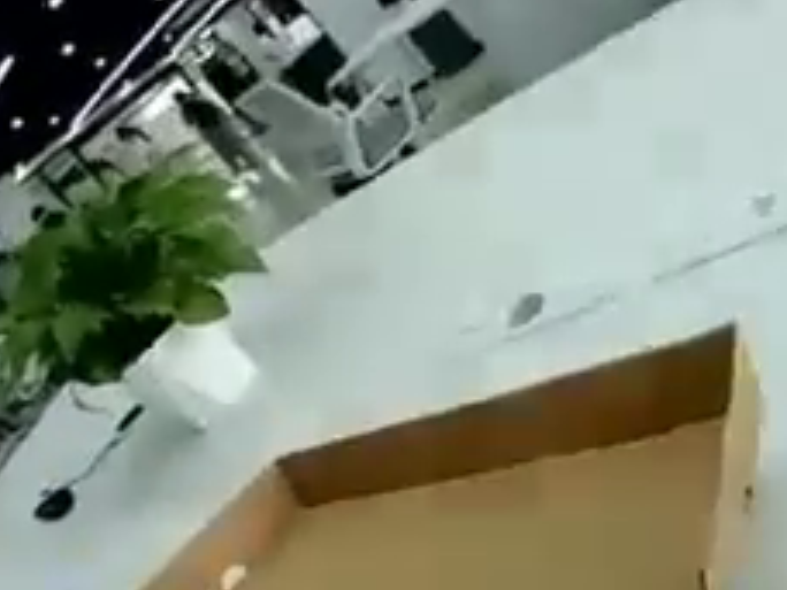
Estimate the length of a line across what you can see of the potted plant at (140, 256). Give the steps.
True size ≈ 24.6 cm
Endpoints: (115, 377), (158, 171)
Size in pixels = √((158 - 115)² + (377 - 171)²) = 210 px
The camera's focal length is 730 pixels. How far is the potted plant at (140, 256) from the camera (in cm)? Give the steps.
Distance = focal length × true size / size in pixels = 730 × 24.6 / 210 = 85.5 cm
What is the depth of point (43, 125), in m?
5.42
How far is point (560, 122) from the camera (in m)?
0.84
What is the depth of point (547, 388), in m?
0.34
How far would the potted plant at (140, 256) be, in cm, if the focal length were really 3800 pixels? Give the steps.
Distance = focal length × true size / size in pixels = 3800 × 24.6 / 210 = 445.1 cm
